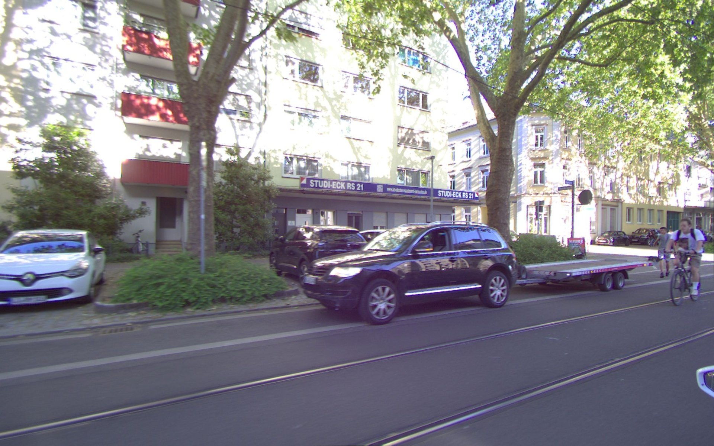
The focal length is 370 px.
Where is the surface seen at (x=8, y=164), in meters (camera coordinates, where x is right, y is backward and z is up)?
(-12.47, -13.00, 2.10)

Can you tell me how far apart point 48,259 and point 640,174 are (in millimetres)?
54665

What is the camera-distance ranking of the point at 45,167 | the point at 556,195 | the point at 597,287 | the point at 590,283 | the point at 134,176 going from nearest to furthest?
the point at 597,287
the point at 590,283
the point at 45,167
the point at 134,176
the point at 556,195

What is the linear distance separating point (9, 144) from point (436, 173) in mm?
23254

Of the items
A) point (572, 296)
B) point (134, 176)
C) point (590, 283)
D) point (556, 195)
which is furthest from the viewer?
point (556, 195)

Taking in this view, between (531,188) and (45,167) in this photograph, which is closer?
(45,167)

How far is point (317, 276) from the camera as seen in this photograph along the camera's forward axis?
20.3 ft

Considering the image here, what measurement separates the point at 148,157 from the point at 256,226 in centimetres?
635

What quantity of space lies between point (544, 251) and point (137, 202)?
18.1m

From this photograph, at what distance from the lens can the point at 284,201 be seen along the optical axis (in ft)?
68.9

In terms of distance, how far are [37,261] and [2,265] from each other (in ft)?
1.53

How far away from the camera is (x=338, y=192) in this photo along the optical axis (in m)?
21.1

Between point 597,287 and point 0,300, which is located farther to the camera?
point 597,287

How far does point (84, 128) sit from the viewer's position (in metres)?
14.8

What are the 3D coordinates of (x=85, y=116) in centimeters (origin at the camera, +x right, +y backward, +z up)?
(-1235, -1650, 472)

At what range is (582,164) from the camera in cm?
3753

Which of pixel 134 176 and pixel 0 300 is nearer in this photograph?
pixel 0 300

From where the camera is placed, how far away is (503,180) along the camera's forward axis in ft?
47.6

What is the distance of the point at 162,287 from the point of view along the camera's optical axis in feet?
23.5

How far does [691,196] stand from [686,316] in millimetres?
61247

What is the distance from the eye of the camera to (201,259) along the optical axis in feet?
26.6

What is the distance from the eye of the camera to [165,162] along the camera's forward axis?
1701cm

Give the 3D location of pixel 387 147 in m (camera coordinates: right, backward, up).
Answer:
(1.92, -25.17, 5.14)
